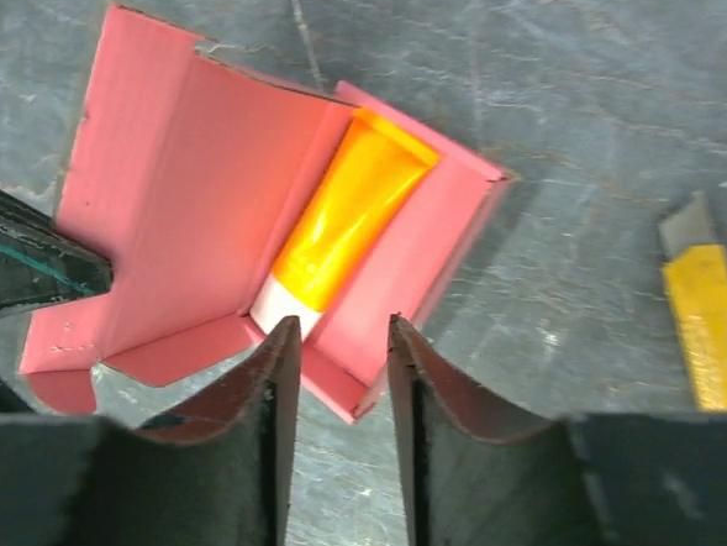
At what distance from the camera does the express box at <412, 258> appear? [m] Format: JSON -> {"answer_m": 0.220}
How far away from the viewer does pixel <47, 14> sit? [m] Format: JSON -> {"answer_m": 0.287}
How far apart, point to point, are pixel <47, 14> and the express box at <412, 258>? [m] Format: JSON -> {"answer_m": 0.273}
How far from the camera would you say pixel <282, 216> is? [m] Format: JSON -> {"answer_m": 0.214}
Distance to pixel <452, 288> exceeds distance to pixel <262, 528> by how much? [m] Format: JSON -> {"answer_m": 0.159}
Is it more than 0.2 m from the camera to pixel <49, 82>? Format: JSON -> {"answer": true}
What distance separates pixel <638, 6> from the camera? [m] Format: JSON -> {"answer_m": 0.203}
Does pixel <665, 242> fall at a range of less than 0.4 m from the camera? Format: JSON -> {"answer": true}
